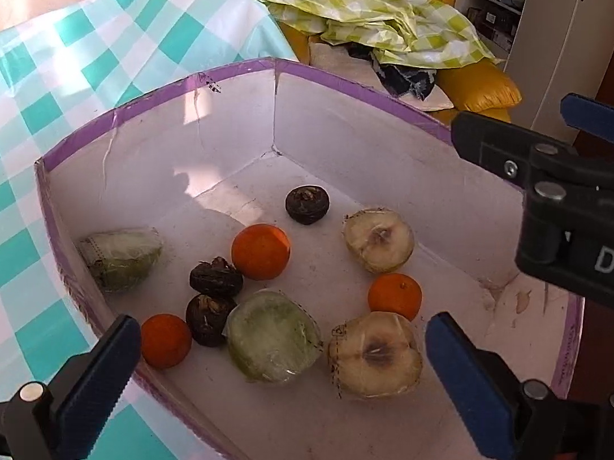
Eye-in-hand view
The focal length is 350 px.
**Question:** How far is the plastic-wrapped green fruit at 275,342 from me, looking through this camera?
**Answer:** around 20.7 centimetres

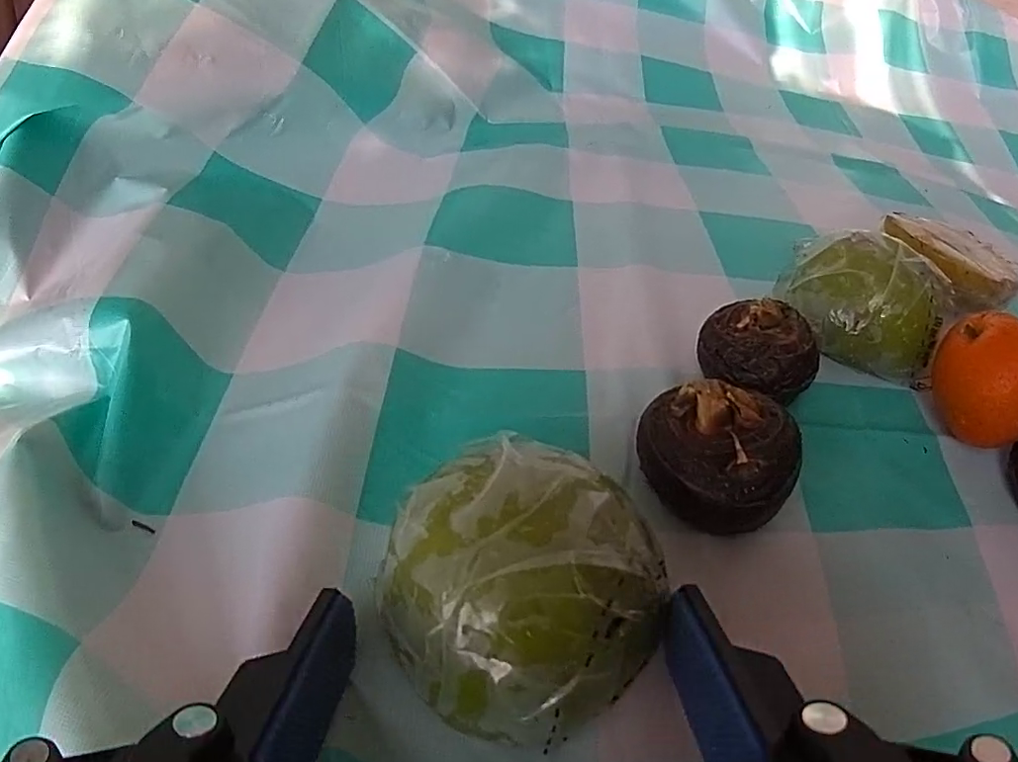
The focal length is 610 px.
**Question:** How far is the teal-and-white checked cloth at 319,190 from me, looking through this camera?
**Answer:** around 24.7 centimetres

